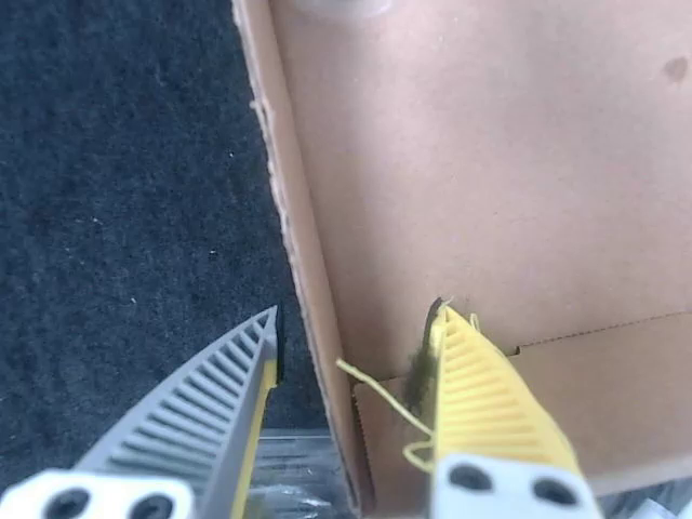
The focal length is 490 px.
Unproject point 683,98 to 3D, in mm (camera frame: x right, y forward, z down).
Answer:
(94, 131, -41)

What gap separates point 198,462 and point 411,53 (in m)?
0.11

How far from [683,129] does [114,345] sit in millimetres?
168

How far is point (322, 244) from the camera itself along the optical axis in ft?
0.45

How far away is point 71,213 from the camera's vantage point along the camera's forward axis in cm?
13.2

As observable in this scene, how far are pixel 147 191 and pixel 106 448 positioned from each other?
7.0 cm

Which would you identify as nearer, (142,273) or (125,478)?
(125,478)

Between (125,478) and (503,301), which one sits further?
(503,301)

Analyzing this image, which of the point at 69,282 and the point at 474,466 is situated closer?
the point at 474,466

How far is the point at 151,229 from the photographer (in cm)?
13.4

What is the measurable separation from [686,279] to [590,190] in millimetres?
40

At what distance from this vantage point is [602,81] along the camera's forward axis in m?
0.13

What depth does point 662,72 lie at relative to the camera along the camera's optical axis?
13.0 cm

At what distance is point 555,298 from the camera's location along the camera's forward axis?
14.2cm

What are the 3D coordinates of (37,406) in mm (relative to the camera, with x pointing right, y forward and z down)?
(-86, 143, 44)

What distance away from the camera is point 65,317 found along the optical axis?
13.8 centimetres

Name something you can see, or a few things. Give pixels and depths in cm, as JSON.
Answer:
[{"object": "plain tan cardboard box", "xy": [487, 161], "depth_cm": 13.3}]

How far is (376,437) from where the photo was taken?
0.392ft
